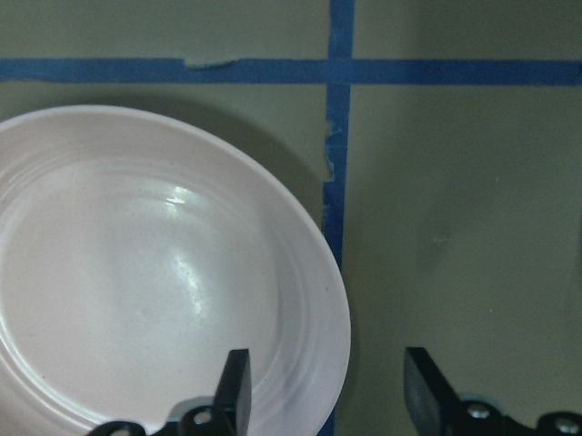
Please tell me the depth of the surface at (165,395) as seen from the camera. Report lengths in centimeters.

~22 cm.

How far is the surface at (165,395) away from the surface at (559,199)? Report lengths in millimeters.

~215 mm.

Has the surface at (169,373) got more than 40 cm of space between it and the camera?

No.

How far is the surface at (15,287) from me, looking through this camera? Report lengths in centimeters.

~20 cm.

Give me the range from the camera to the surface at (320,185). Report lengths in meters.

~0.19 m.

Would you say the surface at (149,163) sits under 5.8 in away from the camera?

No.

